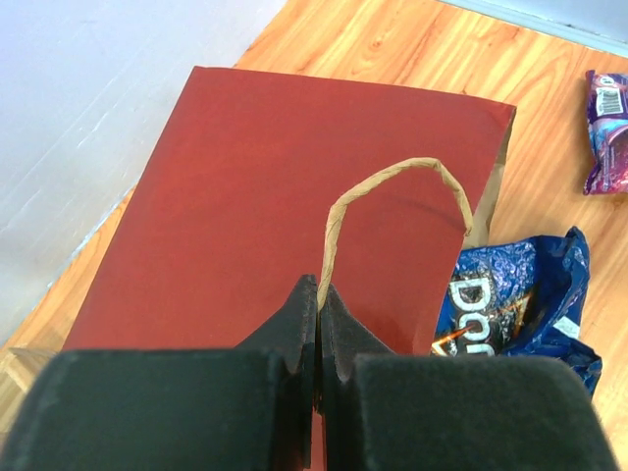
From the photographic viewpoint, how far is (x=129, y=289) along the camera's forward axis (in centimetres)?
24.8

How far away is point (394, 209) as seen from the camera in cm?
20.9

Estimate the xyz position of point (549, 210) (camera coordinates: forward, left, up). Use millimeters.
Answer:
(342, -206, 26)

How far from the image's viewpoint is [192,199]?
0.859ft

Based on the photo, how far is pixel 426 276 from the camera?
7.31 inches

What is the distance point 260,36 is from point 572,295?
1.502 feet

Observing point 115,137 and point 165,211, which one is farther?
point 115,137

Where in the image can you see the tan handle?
[379, 179]

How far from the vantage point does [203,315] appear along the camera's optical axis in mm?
227

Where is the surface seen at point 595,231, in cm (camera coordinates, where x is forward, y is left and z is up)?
(32.7, -23.8, 0.7)

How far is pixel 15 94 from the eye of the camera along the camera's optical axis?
1.058ft

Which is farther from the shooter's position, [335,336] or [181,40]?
[181,40]

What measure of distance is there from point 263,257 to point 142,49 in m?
0.297

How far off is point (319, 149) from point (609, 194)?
0.270 m

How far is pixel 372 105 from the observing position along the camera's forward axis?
252 mm

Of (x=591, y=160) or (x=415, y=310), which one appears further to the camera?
(x=591, y=160)

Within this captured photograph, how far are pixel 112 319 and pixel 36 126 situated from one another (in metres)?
0.225

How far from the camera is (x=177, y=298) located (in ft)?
0.776
